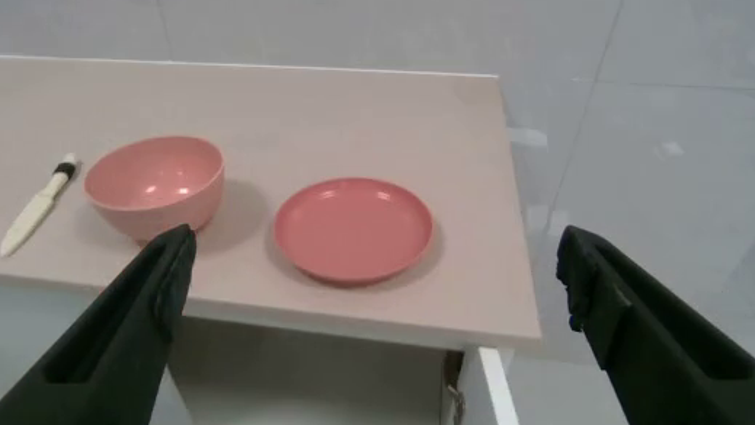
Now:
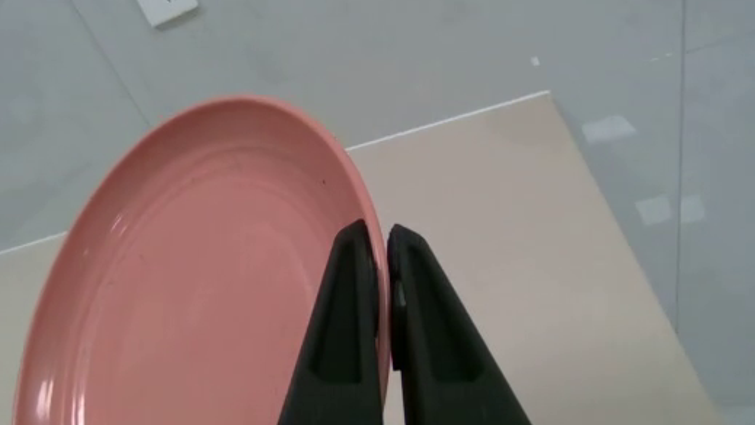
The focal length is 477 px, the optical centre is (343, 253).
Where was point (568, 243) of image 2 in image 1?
[479, 183]
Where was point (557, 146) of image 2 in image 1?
[491, 118]
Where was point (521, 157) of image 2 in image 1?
[464, 118]
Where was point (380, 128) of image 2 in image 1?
[360, 60]
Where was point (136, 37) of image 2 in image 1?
out of view
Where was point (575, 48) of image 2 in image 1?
[526, 50]
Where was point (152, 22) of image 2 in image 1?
out of view
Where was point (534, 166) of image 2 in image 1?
[471, 127]
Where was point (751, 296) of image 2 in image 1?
hidden
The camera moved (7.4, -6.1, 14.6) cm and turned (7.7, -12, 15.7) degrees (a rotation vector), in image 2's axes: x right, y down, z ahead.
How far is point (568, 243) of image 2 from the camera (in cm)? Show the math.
Same point in image 1: (479, 183)
Lens distortion: small
With the camera's turn undone = (479, 183) rotated by (-7.7, 12, -15.7) degrees = (573, 193)
Shift in y = 193 - 243 = -50 px
Pixels from centre = 193 - 253 = -60 px
Depth = (focal length * move down - pixels from centre * move ahead) / shift = (477 * (-6.1) - (-60) * 14.6) / (-50) = (-2909.7 - (-876)) / (-50) = -2033.7 / (-50) = 40.7 cm
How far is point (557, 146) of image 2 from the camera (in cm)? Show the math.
Same point in image 1: (491, 118)
Lens distortion: small
With the camera's turn undone = (491, 118) rotated by (-7.7, 12, -15.7) degrees = (564, 126)
Shift in y = 126 - 146 = -20 px
Pixels from centre = 126 - 253 = -127 px
Depth = (focal length * move down - pixels from centre * move ahead) / shift = (477 * (-6.1) - (-127) * 14.6) / (-20) = (-2909.7 - (-1854.2)) / (-20) = -1055.5 / (-20) = 52.8 cm
